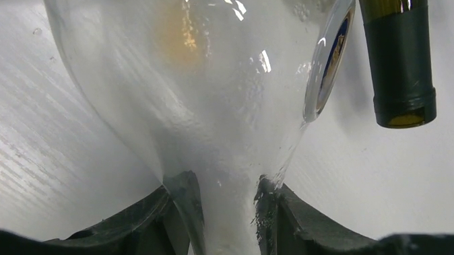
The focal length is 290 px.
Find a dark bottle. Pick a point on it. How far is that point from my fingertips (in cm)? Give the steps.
Where the fingertips would meet: at (230, 180), depth ≈ 14.9 cm
Dark bottle: at (393, 3), depth ≈ 13.6 cm
Ahead = object depth − fingertip depth = 13.6 − 14.9 = -1.3 cm
Right of the fingertips ≈ 7.7 cm
Down from the fingertips ≈ -8.5 cm
Distance = √(ahead² + right² + down²) = √((-1.3)² + 7.7² + (-8.5)²) = 11.5 cm
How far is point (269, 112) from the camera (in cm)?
17.7
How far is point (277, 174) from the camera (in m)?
0.18
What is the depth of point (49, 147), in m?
0.13
